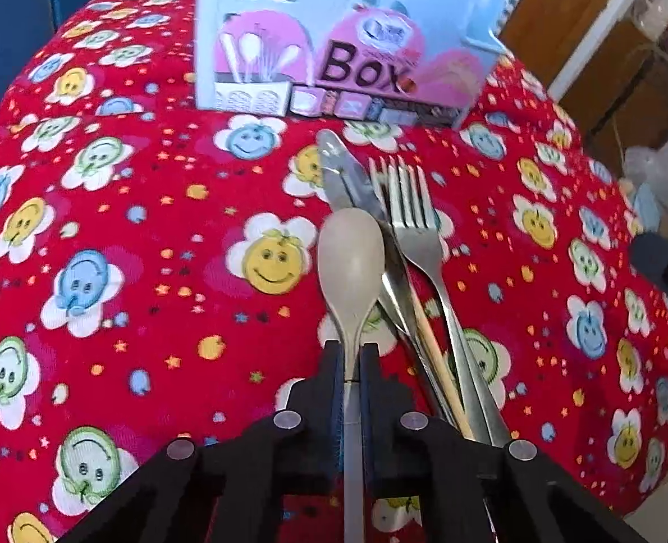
Checking the metal knife at (345, 174) against the pale chopstick at (434, 343), the farther from the camera turns out to be the metal knife.
The distance from the camera to the metal fork at (412, 214) is 0.165 metres.
Relative to the camera, point (461, 195) sits at a depth of 0.186 metres.
Measured from the camera, the light blue utensil box at (339, 45) is 0.154 metres away.
Along the camera's viewing axis, the beige plastic spoon at (352, 264) is 0.138 metres out.
The red smiley-flower cloth at (81, 226) appears at a camera distance of 0.128 metres.
The picture puts point (421, 55) at a depth of 0.166 metres.
